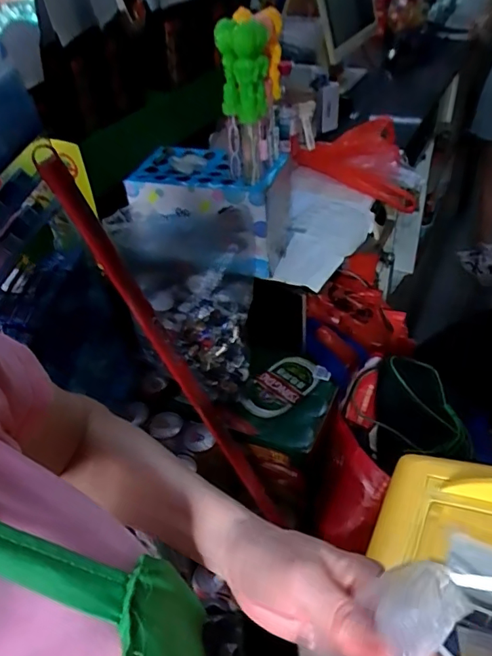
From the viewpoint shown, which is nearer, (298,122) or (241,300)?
(241,300)

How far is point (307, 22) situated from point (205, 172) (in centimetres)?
64.2

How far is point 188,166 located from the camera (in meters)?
0.783

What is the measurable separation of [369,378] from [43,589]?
0.802 m

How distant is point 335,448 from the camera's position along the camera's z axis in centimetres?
80.0

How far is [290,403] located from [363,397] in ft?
0.548

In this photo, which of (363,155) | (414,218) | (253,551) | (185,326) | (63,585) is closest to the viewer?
(63,585)

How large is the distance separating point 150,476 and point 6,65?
608 millimetres

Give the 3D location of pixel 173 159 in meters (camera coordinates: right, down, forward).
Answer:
(-0.116, -0.270, 0.805)

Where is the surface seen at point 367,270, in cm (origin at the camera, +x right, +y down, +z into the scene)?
(31.0, -14.6, 127.8)

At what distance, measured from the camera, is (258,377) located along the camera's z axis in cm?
88.3

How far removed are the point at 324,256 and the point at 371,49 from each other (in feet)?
3.501

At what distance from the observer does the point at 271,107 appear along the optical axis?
71.7 centimetres

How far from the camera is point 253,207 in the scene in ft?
2.417

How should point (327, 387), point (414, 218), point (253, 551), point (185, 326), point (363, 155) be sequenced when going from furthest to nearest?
point (414, 218), point (363, 155), point (327, 387), point (185, 326), point (253, 551)

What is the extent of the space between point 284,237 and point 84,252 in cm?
34.7

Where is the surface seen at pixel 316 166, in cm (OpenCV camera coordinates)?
(16.0, -36.7, 114.0)

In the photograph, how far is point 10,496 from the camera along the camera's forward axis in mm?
226

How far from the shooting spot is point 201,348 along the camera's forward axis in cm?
78.4

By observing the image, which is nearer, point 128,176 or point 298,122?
point 128,176

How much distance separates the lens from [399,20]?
1.620 metres

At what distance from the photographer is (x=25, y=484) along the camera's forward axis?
236mm

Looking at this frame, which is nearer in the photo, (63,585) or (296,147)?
(63,585)
